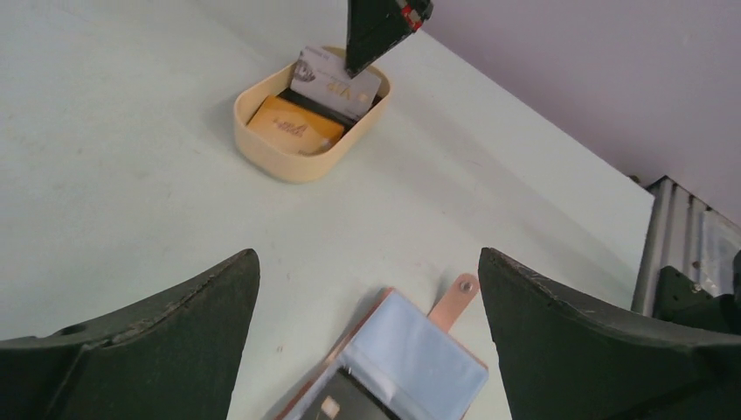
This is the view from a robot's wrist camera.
1. Should the photographer's focus distance for the black VIP card at (346, 402) be set nearer or farther compared with that for the pale credit card at (322, 82)?
nearer
2. If you crop this photo from the top edge downward, is the black VIP card at (346, 402) the last of the two to be cut away, compared with the pale credit card at (322, 82)?
yes
